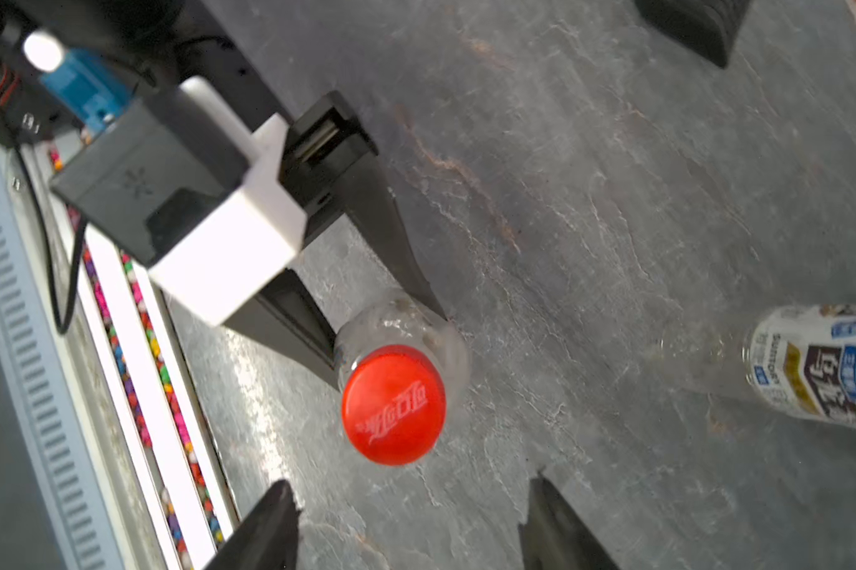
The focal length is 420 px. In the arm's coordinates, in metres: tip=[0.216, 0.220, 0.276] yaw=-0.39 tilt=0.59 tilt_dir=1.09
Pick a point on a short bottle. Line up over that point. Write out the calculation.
Short bottle: pixel (855, 378)
Spot straight below the gripper: (405, 471)
Error right in the image: about 0.225 m
Error up in the image: about 0.016 m
Image right, in the arm's axes = (cos(yaw), sin(yaw)) = (cos(-0.39), sin(-0.39)) = (0.925, -0.380)
Image up, in the arm's axes = (-sin(yaw), cos(yaw)) = (0.380, 0.925)
Move = error right * image right + error up * image up = 0.225 * (0.925, -0.380) + 0.016 * (0.380, 0.925) = (0.214, -0.071) m
New position = tip + move = (0.216, 0.220) + (0.214, -0.071) = (0.430, 0.149) m
Length of the move = sqrt(0.214^2 + (-0.071)^2) = 0.225 m
Lined up before moving (within 0.02 m)? 0.225 >= 0.02, so no
